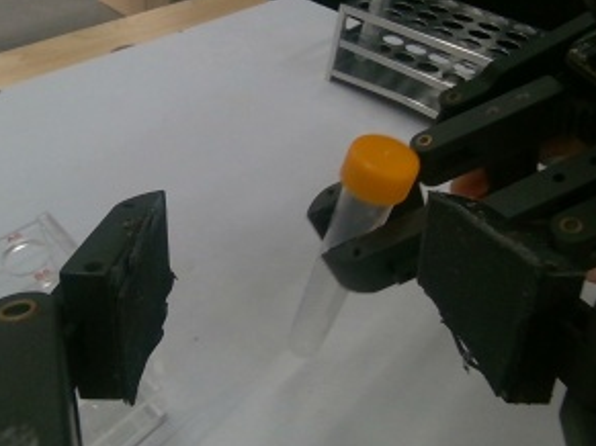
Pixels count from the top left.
From the camera's point of view, which is nearer: point (431, 414) or point (46, 158)? Point (431, 414).
Does the camera see point (234, 438) at a greater distance than point (283, 7)? True or false? False.
Which one's nearer, point (244, 150) or point (273, 281)? Point (273, 281).
How much distance lies between point (431, 72) and point (283, 7), point to point? Approx. 25.5 cm.
From where this photo was taken, how far away is point (431, 72)? Approx. 38.8 cm.
Using depth, how far is point (46, 158) from point (244, 150)? Approx. 14.5 cm.
